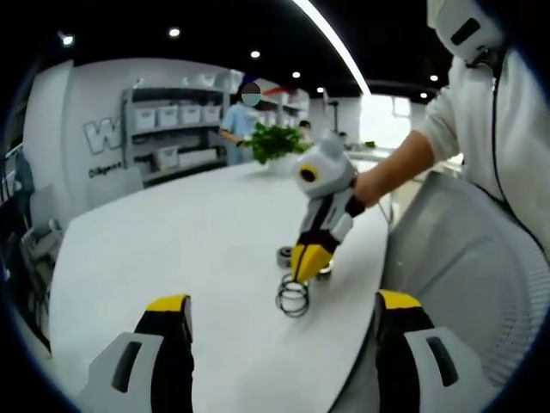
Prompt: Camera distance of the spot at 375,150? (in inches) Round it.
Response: approx. 154 inches

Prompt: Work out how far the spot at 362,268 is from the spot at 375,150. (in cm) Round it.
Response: approx. 454 centimeters

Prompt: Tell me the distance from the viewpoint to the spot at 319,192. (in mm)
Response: approx. 259 millimeters

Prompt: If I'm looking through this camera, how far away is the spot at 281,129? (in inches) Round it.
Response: approx. 36 inches

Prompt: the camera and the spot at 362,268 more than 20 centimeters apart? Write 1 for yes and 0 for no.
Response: 1

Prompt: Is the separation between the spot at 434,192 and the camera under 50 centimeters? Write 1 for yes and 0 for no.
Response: 1

